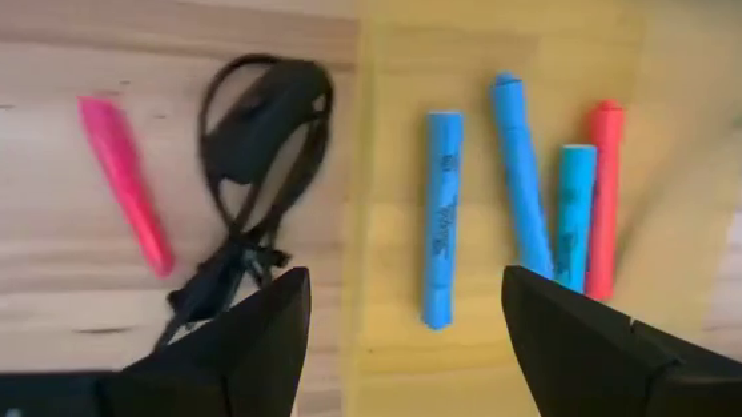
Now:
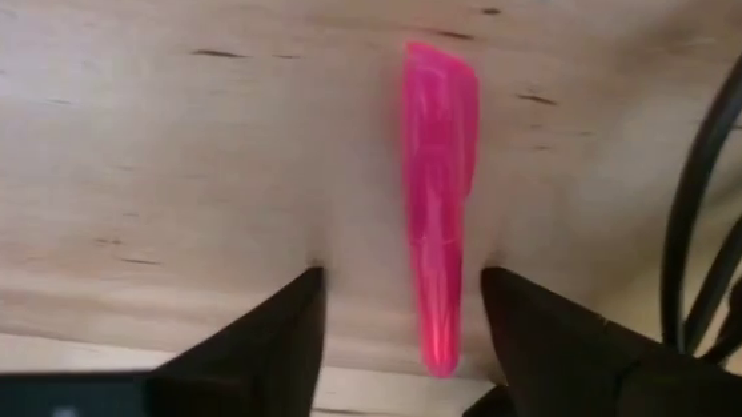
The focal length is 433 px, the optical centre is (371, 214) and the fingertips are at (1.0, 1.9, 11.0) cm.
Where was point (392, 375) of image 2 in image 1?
[141, 291]
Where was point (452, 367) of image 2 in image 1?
[169, 264]
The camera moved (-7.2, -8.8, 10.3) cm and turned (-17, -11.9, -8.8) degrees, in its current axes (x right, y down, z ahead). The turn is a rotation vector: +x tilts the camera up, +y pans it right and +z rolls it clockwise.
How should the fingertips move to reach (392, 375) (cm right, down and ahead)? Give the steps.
Match in image 1: (141, 291)
Lens distortion: small
Corrected for the turn = (141, 291) rotated by (17, 11.9, 8.8) degrees = (247, 134)
Parallax in y = 134 - 375 = -241 px
Pixels from centre = 134 - 214 = -80 px
Depth = (focal length × move down - pixels from centre × move ahead) / parallax = (433 × (-8.8) - (-80) × 10.3) / (-241) = (-3810.4 - (-824)) / (-241) = -2986.4 / (-241) = 12.4 cm
Right of the camera = (x - centre x) × depth / focal length = (392 - 371) × 12.4 / 433 = 0.6 cm
Down from the camera = (y - centre y) × depth / focal length = (375 - 214) × 12.4 / 433 = 4.6 cm
Offset = (right, down, depth) - fingertips = (0.6, 4.6, 12.4) - (1.0, 1.9, 11.0) = (-0.4, 2.7, 1.4) cm
Between the fingers? no
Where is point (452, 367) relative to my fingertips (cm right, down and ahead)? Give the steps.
Match in image 1: (169, 264)
Lens distortion: small
Corrected for the turn = (169, 264) rotated by (17, 11.9, 8.8) degrees = (272, 112)
Parallax in y = 112 - 367 = -255 px
Pixels from centre = 112 - 214 = -102 px
Depth = (focal length × move down - pixels from centre × move ahead) / parallax = (433 × (-8.8) - (-102) × 10.3) / (-255) = (-3810.4 - (-1050.6)) / (-255) = -2759.8 / (-255) = 10.8 cm
Right of the camera = (x - centre x) × depth / focal length = (452 - 371) × 10.8 / 433 = 2.0 cm
Down from the camera = (y - centre y) × depth / focal length = (367 - 214) × 10.8 / 433 = 3.8 cm
Offset = (right, down, depth) - fingertips = (2.0, 3.8, 10.8) - (1.0, 1.9, 11.0) = (1.0, 1.9, -0.2) cm
Between the fingers? maybe
